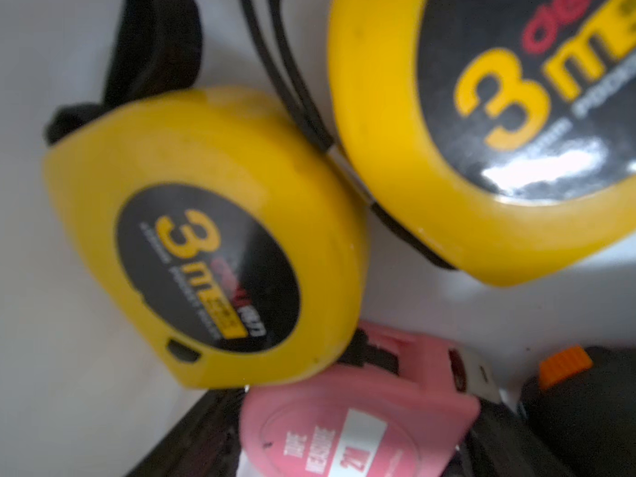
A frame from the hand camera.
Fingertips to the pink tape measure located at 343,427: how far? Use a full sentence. The pink tape measure located at 343,427 is located 1.0 inches from the end effector's fingertips.
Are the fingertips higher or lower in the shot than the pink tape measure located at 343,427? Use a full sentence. In the shot, the fingertips appear higher than the pink tape measure located at 343,427.
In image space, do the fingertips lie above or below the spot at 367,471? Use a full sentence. In the photo, the fingertips are above the spot at 367,471.
